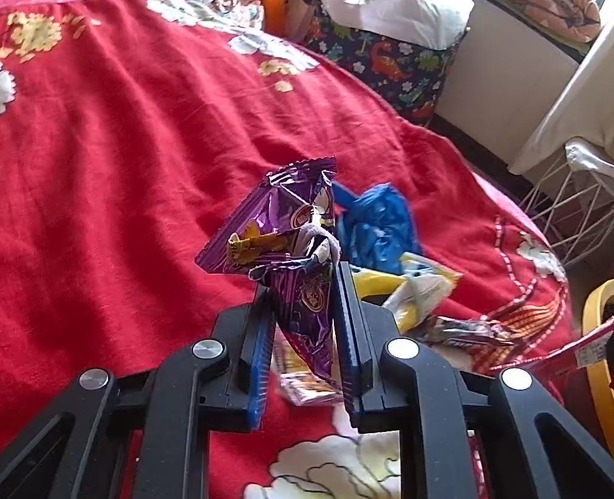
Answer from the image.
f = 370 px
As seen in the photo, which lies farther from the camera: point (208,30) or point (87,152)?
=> point (208,30)
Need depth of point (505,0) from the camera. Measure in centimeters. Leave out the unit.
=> 100.8
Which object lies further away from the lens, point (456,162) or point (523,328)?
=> point (456,162)
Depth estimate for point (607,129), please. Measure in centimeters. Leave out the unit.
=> 95.4
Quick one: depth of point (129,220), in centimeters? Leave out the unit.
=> 18.3
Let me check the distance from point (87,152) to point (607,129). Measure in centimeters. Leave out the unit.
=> 146.8
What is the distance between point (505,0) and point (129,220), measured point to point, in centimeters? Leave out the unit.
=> 147.9
